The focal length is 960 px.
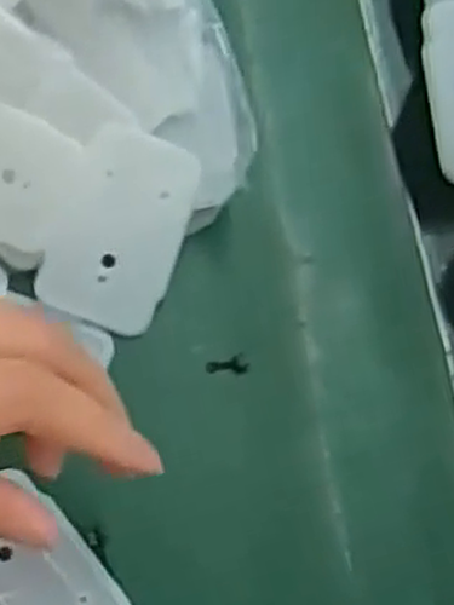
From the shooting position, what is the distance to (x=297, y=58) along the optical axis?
39.8cm

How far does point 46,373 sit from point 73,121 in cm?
13.9

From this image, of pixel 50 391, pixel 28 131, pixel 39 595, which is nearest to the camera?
pixel 50 391

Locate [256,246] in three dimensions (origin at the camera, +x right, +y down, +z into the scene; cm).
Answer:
(1.0, -2.0, 34.5)

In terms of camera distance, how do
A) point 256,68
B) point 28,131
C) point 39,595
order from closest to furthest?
1. point 39,595
2. point 28,131
3. point 256,68

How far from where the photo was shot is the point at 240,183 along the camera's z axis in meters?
0.34

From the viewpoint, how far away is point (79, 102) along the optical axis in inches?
13.63

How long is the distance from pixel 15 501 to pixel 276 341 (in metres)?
0.13

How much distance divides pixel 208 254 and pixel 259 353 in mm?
40

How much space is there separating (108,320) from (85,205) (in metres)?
0.04

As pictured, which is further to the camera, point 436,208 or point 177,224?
point 436,208

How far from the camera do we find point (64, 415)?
0.774 feet

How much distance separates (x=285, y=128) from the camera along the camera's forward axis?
383 mm

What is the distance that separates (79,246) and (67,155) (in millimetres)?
31

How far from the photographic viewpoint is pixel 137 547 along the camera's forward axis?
379mm

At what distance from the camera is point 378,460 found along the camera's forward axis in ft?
1.09

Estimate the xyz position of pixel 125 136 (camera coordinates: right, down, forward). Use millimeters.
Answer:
(-36, -58, 336)

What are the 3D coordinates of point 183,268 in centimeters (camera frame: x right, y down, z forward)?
(-1.6, -1.2, 34.3)

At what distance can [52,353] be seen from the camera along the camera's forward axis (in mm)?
242

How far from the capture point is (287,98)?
1.277 ft

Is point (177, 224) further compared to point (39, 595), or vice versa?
point (177, 224)

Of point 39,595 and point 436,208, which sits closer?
point 39,595

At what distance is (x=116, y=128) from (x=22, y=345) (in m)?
0.12
